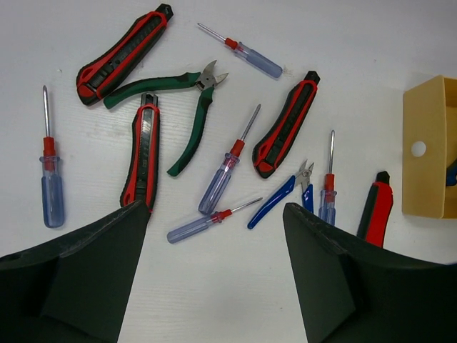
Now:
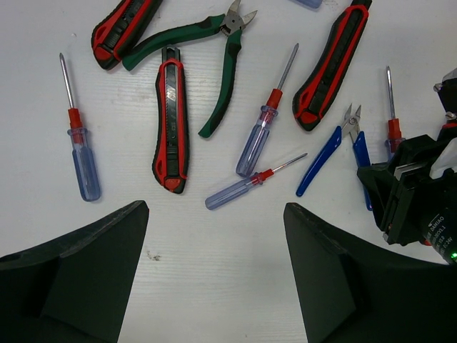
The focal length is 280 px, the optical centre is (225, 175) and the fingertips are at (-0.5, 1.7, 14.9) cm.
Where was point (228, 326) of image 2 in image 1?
out of view
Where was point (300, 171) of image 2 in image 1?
[254, 213]
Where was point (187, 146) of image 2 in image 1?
[155, 182]
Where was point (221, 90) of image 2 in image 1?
[192, 135]
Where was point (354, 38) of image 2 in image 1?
[305, 106]
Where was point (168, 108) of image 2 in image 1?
[142, 146]
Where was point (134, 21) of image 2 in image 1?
[119, 67]
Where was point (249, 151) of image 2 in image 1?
[212, 191]
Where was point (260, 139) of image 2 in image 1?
[223, 182]
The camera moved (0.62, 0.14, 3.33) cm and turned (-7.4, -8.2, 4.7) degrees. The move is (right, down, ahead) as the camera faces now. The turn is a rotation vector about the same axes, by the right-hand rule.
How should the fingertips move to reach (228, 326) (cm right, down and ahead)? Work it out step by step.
In image 1: out of view, so can't triangulate
Depth by eye ≈ 33.2 cm
Right of the camera = (x − centre x) × depth ÷ focal length = (228 − 225) × 33.2 ÷ 280 = 0.4 cm
Down from the camera = (y − centre y) × depth ÷ focal length = (326 − 175) × 33.2 ÷ 280 = 17.9 cm
Offset = (right, down, depth) − fingertips = (0.4, 17.9, 33.2) − (-0.5, 1.7, 14.9) = (0.9, 16.2, 18.3) cm
Between the fingers? no
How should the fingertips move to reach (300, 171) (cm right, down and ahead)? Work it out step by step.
In image 1: (254, 213)
Lens distortion: small
With the camera's turn undone = (254, 213) rotated by (7.4, 8.2, -4.7) degrees = (297, 173)
Shift in x = 297 − 300 = -3 px, too small to triangulate
Depth by eye ≈ 32.3 cm
Right of the camera = (x − centre x) × depth ÷ focal length = (300 − 225) × 32.3 ÷ 280 = 8.7 cm
Down from the camera = (y − centre y) × depth ÷ focal length = (171 − 175) × 32.3 ÷ 280 = -0.5 cm
Offset = (right, down, depth) − fingertips = (8.7, -0.5, 32.3) − (-0.5, 1.7, 14.9) = (9.2, -2.2, 17.4) cm
Between the fingers? no
